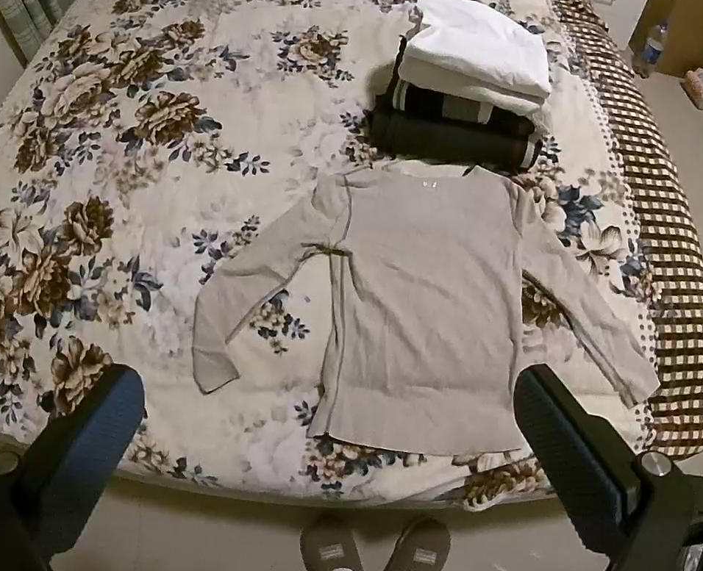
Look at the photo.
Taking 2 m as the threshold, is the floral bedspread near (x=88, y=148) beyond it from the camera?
No.
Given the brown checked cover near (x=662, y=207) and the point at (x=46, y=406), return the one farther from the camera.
The brown checked cover near (x=662, y=207) is the farther one.
